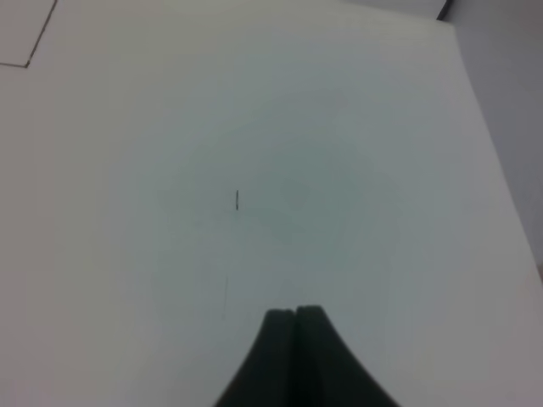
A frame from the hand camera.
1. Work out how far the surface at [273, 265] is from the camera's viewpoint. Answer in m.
0.396 meters
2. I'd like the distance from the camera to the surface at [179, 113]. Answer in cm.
47.7 centimeters
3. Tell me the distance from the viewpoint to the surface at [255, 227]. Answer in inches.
16.3 inches
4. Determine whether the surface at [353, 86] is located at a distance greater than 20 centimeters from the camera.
Yep
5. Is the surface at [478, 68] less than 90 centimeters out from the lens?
Yep
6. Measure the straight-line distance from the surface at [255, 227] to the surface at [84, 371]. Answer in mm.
164 millimeters
